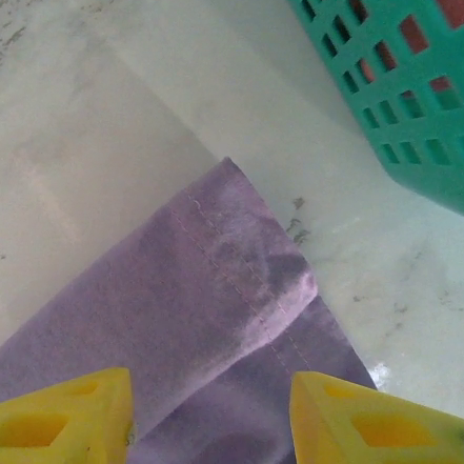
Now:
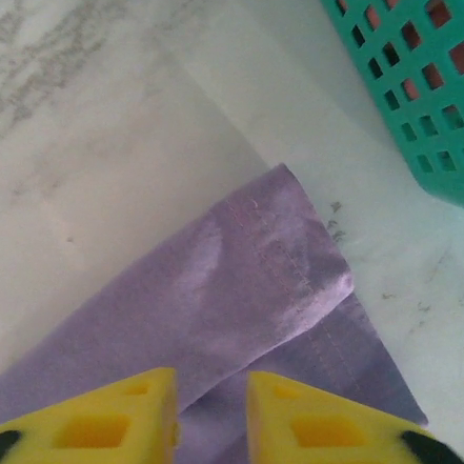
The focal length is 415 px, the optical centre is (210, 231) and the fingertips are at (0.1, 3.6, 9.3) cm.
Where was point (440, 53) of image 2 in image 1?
[389, 28]
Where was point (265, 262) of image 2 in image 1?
[218, 270]
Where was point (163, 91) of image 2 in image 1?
[95, 82]
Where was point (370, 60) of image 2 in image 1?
[323, 36]
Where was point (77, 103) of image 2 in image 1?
out of view
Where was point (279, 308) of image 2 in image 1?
[239, 321]
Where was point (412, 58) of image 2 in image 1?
[363, 34]
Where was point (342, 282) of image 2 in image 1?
[304, 282]
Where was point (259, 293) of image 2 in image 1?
[214, 305]
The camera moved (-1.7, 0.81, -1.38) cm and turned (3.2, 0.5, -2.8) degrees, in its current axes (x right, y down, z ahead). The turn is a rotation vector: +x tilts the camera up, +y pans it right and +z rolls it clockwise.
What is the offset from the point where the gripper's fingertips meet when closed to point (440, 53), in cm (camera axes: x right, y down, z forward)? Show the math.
Same point in image 1: (389, 28)
Lens distortion: small
Corrected for the turn = (389, 28) rotated by (-3.2, -0.5, 2.8) degrees = (389, 65)
Shift in x = 389 - 440 = -51 px
Pixels from centre = 389 - 210 = 179 px
Depth = (focal length * move right - pixels from centre * move ahead) / shift = (415 * (-1.7) - 179 * (-1.38)) / (-51) = (-705.5 - (-247.02)) / (-51) = -458.48 / (-51) = 9.0 cm
Right of the camera = (x - centre x) * depth / focal length = (440 - 210) * 9.0 / 415 = 5.0 cm
Down from the camera = (y - centre y) * depth / focal length = (53 - 231) * 9.0 / 415 = -3.9 cm
From the fingertips = (right, down, depth) - fingertips = (5.0, -3.9, 9.0) - (0.1, 3.6, 9.3) = (4.9, -7.5, -0.3) cm
Between the fingers? no
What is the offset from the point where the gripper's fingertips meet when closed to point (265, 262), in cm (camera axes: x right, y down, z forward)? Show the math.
Same point in image 1: (218, 270)
Lens distortion: small
Corrected for the turn = (218, 270) rotated by (-3.2, -0.5, 2.8) degrees = (212, 294)
Shift in x = 212 - 265 = -53 px
Pixels from centre = 212 - 210 = 2 px
Depth = (focal length * move right - pixels from centre * move ahead) / shift = (415 * (-1.7) - 2 * (-1.38)) / (-53) = (-705.5 - (-2.76)) / (-53) = -702.74 / (-53) = 13.3 cm
Right of the camera = (x - centre x) * depth / focal length = (265 - 210) * 13.3 / 415 = 1.8 cm
Down from the camera = (y - centre y) * depth / focal length = (262 - 231) * 13.3 / 415 = 1.0 cm
From the fingertips = (right, down, depth) - fingertips = (1.8, 1.0, 13.3) - (0.1, 3.6, 9.3) = (1.7, -2.6, 4.0) cm
Between the fingers? no
